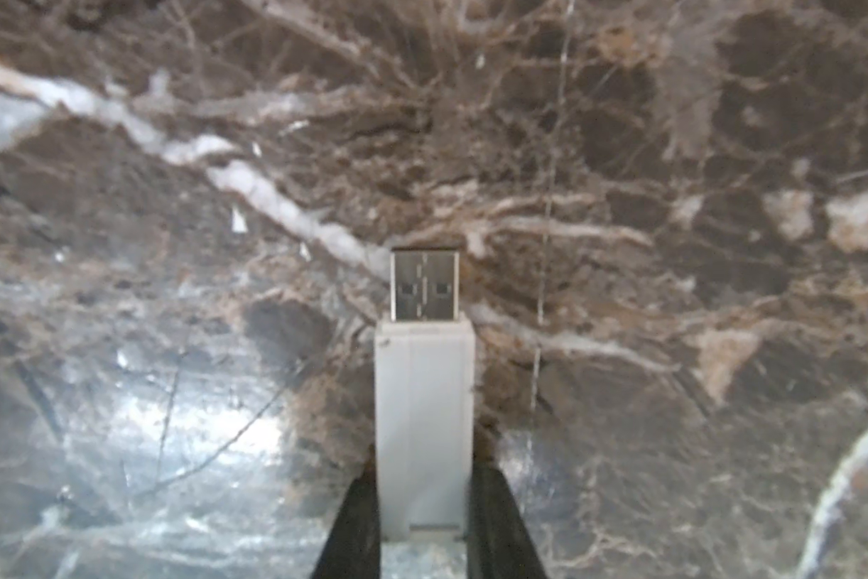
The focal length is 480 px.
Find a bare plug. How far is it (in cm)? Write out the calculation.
Pixel: (422, 287)
Edges: (425, 249), (425, 537)
Size in pixels = 537 - 249 = 288 px
Actual size ≈ 5.2 cm
Distance from the camera = focal length × actual size / size in pixels = 480 × 5.2 / 288 = 8.7 cm
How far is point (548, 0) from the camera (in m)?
0.081
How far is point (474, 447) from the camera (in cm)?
9.6
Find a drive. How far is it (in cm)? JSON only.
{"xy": [422, 393], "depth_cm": 8.8}
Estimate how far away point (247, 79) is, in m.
0.082
